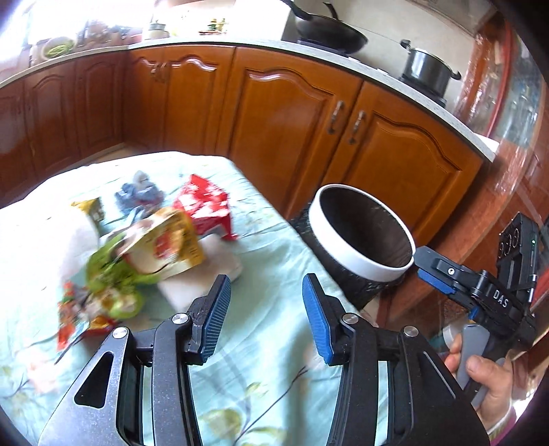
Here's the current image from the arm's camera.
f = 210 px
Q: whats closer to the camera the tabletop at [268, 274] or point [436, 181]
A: The tabletop at [268, 274] is closest.
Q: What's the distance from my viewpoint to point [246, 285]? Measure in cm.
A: Close to 21.2 cm.
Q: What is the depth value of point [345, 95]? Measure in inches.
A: Point [345, 95] sits about 19.4 in away.
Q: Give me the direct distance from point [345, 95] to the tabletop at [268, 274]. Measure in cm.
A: About 55.0 cm.
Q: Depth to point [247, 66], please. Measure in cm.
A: Somewhere near 57.7 cm.
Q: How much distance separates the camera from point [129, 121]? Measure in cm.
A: 105.0 cm or so.
